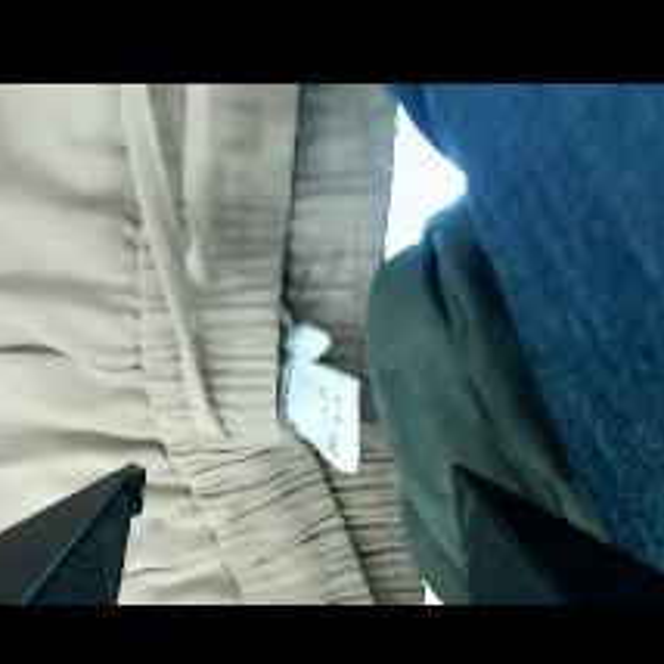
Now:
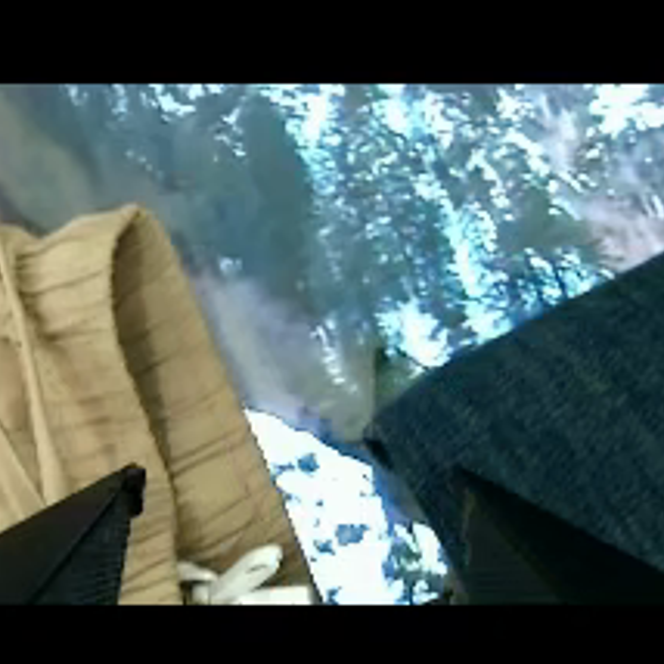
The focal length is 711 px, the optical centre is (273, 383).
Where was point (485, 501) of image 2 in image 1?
on the gripper
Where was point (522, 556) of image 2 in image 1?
on the gripper
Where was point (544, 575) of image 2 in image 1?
on the gripper
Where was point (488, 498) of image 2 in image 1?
on the gripper
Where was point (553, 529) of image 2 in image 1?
on the gripper
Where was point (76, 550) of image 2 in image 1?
on the gripper
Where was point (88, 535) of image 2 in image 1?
on the gripper
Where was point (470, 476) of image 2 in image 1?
on the gripper
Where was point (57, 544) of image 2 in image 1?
on the gripper
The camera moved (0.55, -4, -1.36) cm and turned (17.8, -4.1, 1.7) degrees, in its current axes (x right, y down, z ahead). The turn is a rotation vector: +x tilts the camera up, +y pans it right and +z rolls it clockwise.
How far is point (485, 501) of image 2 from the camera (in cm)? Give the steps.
Match in image 1: it moves with the camera, so can't triangulate
Depth by eye ≈ 14.4 cm
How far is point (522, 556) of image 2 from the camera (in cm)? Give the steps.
Match in image 1: it moves with the camera, so can't triangulate
Depth by eye ≈ 12.6 cm
